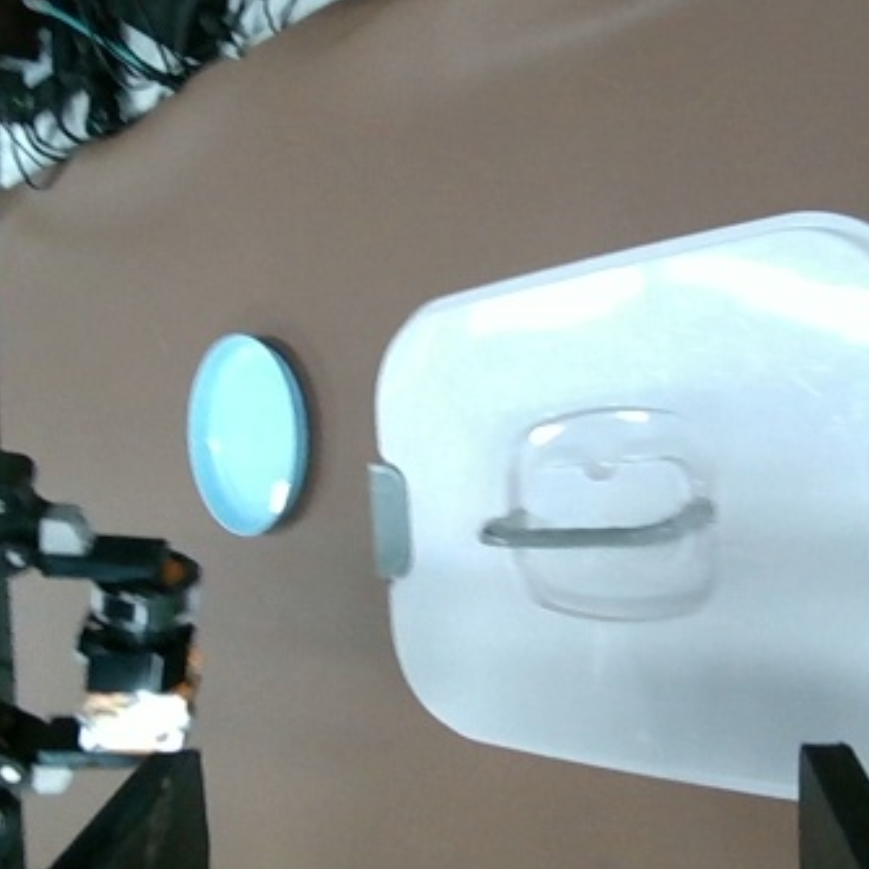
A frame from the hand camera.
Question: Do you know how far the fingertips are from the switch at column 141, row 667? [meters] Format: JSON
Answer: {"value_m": 0.280}

